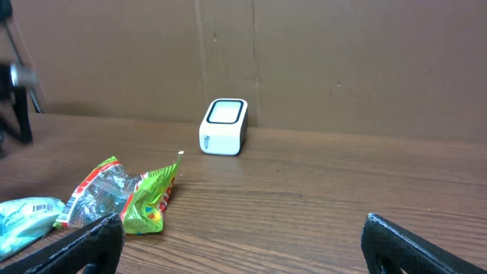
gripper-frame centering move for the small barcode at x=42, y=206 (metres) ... left: 0.282 and down: 0.163
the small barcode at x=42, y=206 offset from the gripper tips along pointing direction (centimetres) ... 19.9
